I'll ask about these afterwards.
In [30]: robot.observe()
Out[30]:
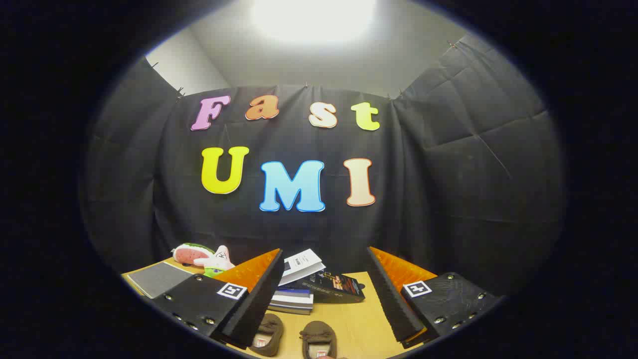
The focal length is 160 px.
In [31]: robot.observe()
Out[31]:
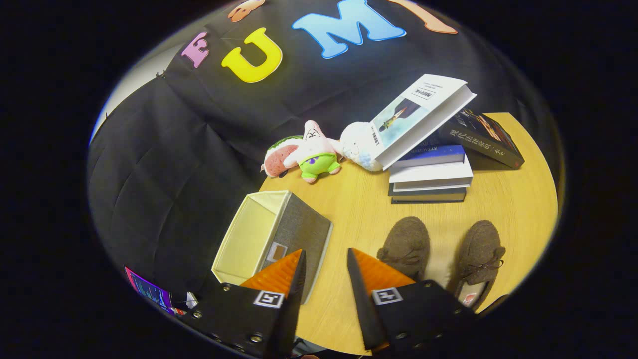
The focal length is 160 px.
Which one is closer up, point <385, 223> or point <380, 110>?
Point <385, 223>

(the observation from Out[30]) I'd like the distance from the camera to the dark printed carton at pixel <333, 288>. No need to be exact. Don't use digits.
Four hundred thirty-five millimetres

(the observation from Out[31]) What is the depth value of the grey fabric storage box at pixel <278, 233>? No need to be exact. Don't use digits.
Two hundred sixty-six millimetres

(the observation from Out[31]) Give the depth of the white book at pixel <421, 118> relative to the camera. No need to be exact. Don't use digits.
Two hundred five millimetres

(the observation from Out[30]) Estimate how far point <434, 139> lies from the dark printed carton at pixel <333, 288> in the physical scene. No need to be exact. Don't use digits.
Eight hundred sixty-seven millimetres

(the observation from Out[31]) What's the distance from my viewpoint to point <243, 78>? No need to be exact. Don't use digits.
Five hundred fifty-eight millimetres

